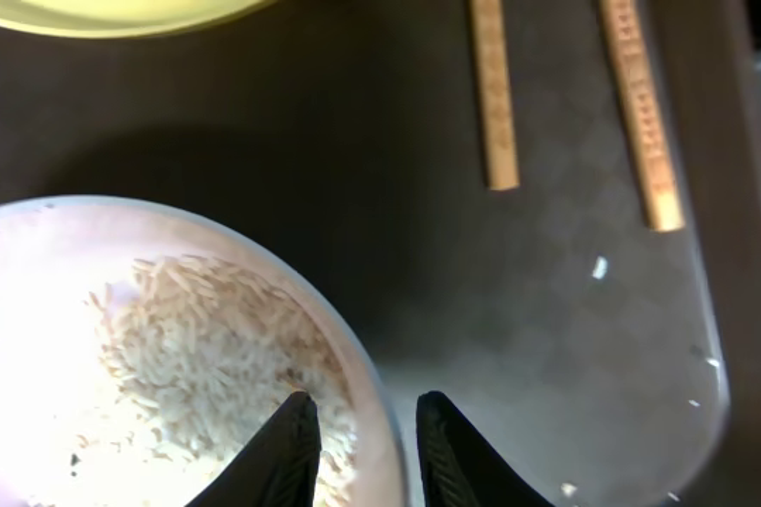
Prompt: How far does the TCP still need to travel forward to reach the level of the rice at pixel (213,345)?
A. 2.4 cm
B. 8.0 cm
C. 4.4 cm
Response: A. 2.4 cm

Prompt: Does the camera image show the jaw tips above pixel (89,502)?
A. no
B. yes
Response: B. yes

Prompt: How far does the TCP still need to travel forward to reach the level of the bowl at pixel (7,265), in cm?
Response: 2.0 cm.

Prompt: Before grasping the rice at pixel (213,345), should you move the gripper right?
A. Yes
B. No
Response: B. No

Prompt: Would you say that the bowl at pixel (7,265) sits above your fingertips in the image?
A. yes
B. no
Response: A. yes

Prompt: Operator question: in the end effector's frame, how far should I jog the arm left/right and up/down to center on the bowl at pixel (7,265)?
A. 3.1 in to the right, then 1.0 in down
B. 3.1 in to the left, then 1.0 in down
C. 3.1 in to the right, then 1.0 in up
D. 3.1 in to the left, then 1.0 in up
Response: D. 3.1 in to the left, then 1.0 in up

